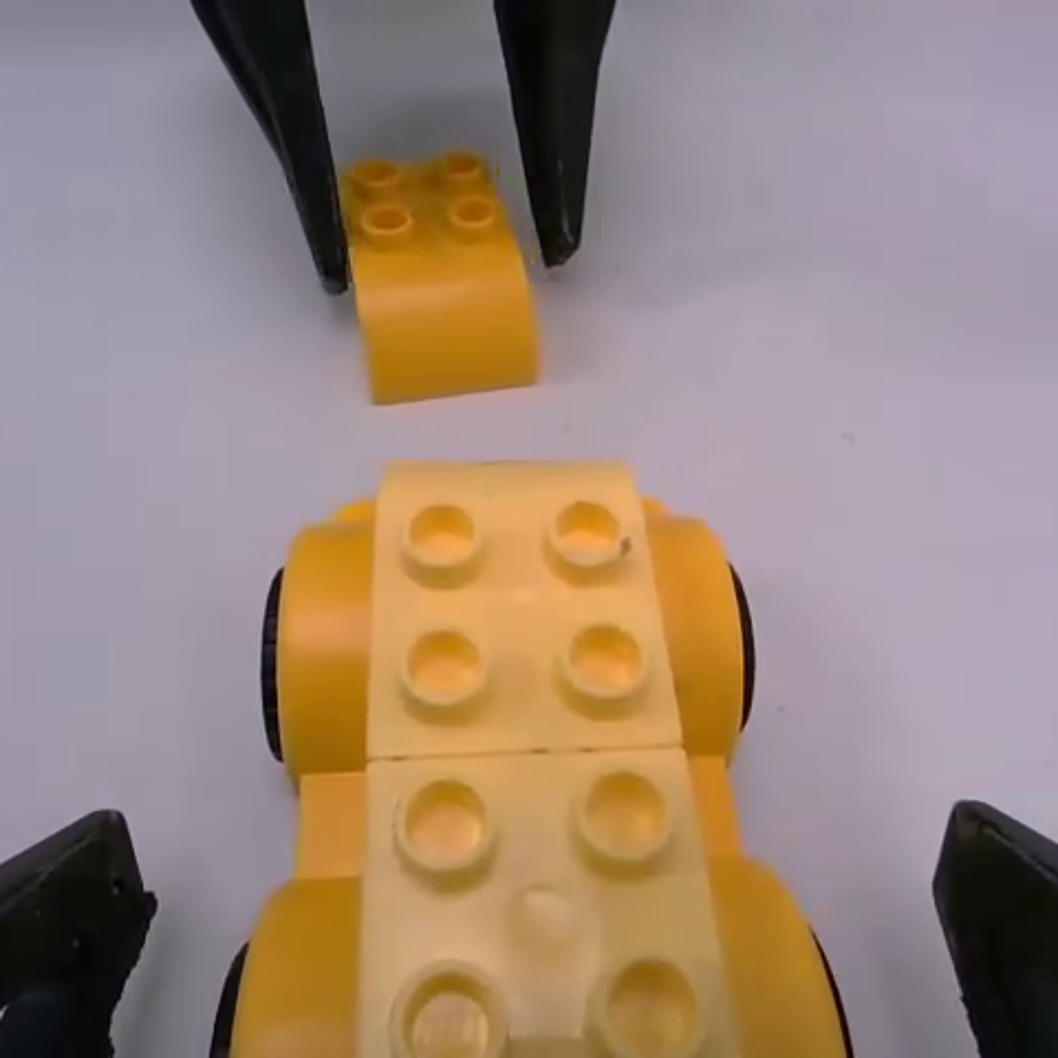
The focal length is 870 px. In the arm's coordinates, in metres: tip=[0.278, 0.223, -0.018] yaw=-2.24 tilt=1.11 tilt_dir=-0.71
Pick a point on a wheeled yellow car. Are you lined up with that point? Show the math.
Wheeled yellow car: at (521, 706)
Spot straight below the gripper: (540, 856)
Offset right in the image ≈ -0.003 m
Offset up in the image ≈ 0.010 m
Image right, in the arm's axes = (cos(yaw), sin(yaw)) = (cos(-2.24), sin(-2.24)) = (-0.620, -0.784)
Image up, in the arm's axes = (-sin(yaw), cos(yaw)) = (0.784, -0.620)
Move = offset right × image right + offset up × image up = -0.003 × (-0.620, -0.784) + 0.010 × (0.784, -0.620) = (0.010, -0.004) m
Goal = tip + move = (0.278, 0.223) + (0.010, -0.004) = (0.288, 0.219) m
Distance to move = √(0.010² + (-0.004)²) = 0.011 m
Lined up (within 0.02 m)? 0.011 < 0.02, so yes
